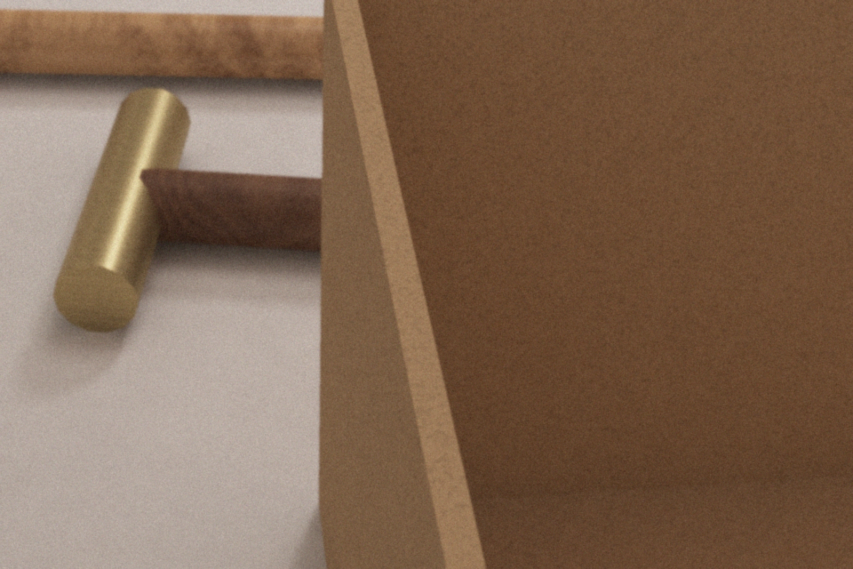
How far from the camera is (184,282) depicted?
580mm

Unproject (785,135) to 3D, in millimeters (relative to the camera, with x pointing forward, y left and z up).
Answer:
(437, -90, 37)

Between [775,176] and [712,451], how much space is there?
94mm

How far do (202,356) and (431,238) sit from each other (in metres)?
0.134

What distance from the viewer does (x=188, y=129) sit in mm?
633

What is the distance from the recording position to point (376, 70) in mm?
410

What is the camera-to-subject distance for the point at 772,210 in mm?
451

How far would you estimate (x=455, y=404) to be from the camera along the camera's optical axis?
1.559 feet

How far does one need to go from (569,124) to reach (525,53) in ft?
0.078

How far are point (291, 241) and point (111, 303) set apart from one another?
0.223ft

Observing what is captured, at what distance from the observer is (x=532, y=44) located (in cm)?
41.2

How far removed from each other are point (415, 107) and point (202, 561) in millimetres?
145

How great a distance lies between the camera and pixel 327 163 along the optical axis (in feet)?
1.357

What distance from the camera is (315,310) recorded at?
22.48 inches

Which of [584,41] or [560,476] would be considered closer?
[584,41]

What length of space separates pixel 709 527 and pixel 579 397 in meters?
0.055

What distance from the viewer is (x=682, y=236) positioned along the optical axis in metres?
0.452

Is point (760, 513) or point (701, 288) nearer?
point (701, 288)

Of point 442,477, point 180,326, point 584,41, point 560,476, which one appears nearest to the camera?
point 442,477

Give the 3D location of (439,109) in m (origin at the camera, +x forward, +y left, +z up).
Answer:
(0.419, -0.003, 0.042)

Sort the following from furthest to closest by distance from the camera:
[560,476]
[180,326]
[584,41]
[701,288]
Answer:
1. [180,326]
2. [560,476]
3. [701,288]
4. [584,41]

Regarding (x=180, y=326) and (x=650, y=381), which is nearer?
(x=650, y=381)

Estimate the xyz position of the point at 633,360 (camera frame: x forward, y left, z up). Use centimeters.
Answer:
(47.5, -5.7, -2.1)
